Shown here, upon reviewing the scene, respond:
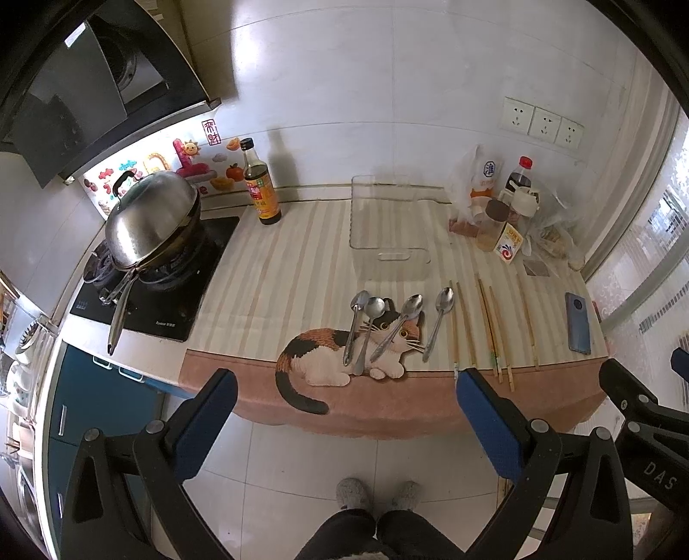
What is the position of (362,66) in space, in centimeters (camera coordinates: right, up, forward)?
(2.8, 46.5, 39.7)

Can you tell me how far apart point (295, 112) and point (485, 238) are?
529 mm

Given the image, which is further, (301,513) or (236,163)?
(301,513)

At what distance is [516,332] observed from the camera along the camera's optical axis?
1.488 ft

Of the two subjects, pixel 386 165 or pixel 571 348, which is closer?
pixel 571 348

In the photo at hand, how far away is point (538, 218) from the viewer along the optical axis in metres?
0.53

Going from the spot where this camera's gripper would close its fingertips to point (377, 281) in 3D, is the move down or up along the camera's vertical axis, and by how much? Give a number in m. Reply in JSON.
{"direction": "up", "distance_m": 0.057}

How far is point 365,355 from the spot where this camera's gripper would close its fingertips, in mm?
336

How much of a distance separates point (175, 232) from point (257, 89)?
14.53 inches

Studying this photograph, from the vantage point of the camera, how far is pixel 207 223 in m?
0.70

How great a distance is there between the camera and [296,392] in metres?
0.42

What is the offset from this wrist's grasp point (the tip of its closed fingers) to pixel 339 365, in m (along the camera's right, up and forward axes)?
(-0.016, -0.093, 0.317)

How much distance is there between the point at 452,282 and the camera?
529 millimetres

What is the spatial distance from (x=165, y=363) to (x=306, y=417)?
332 millimetres

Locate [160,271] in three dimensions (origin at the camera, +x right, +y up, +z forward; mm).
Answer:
(-448, 49, 514)

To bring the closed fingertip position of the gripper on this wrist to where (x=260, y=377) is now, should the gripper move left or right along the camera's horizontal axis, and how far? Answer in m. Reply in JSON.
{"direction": "left", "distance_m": 0.159}

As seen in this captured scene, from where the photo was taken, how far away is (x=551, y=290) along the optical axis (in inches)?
19.64

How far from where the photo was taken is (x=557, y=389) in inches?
14.79

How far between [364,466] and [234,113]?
1.30m

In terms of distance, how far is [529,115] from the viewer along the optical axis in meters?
0.41

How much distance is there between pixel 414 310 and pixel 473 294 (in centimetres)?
14.2

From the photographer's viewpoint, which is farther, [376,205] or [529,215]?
[376,205]

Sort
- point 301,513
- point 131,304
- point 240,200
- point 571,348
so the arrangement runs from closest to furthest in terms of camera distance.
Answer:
point 571,348 → point 131,304 → point 240,200 → point 301,513

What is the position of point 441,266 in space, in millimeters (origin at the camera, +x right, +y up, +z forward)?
(204, 58, 556)

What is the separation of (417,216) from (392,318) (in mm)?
301

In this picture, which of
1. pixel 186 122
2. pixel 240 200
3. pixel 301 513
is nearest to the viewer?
pixel 186 122

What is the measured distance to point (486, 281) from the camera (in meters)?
0.53
